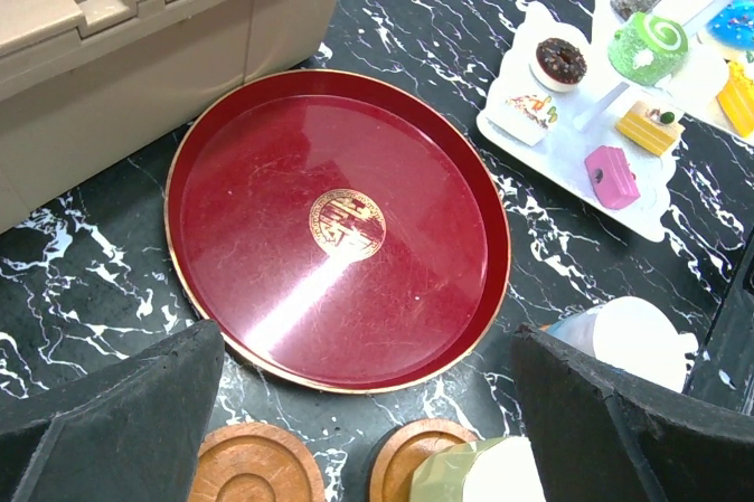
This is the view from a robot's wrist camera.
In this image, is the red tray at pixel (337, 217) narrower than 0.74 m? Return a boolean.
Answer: True
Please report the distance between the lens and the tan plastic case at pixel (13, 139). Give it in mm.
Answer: Roughly 277 mm from the viewpoint.
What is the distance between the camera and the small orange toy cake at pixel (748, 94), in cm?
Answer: Close to 41.7 cm.
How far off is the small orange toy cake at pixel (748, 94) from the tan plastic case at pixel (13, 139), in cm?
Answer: Around 56.0 cm.
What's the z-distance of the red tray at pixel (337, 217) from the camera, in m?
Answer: 0.432 m or so.
